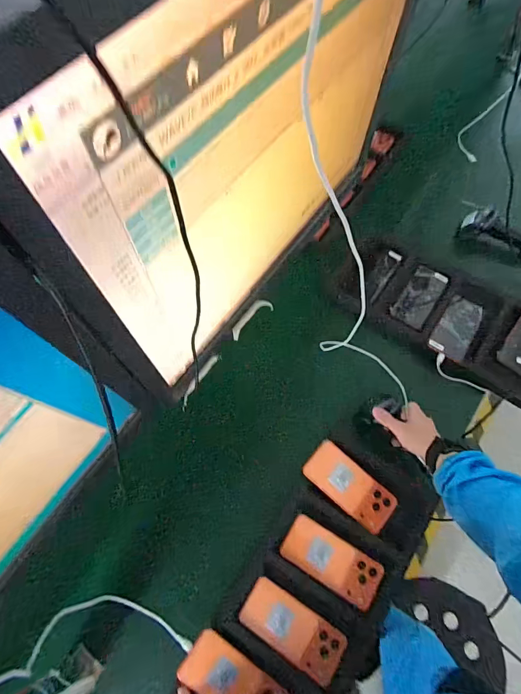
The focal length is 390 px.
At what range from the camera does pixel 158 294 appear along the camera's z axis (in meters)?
0.255

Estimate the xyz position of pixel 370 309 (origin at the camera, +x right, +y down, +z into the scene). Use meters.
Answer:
(0.252, -0.086, 0.900)

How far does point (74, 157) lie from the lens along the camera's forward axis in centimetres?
14.7

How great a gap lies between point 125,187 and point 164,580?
0.624m

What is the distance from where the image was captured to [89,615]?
690 millimetres

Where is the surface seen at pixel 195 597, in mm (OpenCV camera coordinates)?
(-103, 400, 621)

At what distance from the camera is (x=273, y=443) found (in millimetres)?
718

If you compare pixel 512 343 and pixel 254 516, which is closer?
pixel 254 516

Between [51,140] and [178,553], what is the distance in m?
0.646

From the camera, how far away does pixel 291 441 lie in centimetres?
72.3

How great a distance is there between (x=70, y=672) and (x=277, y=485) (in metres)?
0.448

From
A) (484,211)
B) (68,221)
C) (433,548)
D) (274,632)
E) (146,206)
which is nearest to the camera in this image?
(68,221)

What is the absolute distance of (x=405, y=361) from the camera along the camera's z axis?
0.865 meters

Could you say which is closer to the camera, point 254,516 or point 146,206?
point 146,206

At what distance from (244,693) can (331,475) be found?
340mm

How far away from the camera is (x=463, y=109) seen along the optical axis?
1.061 meters

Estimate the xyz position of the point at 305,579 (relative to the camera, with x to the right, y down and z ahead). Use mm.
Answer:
(75, 389, 651)

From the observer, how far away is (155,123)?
0.553 ft

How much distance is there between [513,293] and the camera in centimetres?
88.2

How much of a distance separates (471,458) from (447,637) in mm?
573

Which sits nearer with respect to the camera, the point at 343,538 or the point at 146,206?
the point at 146,206

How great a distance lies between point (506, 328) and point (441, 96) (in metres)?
0.679

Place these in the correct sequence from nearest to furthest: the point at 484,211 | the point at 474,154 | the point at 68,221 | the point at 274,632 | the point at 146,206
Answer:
the point at 68,221 < the point at 146,206 < the point at 274,632 < the point at 484,211 < the point at 474,154
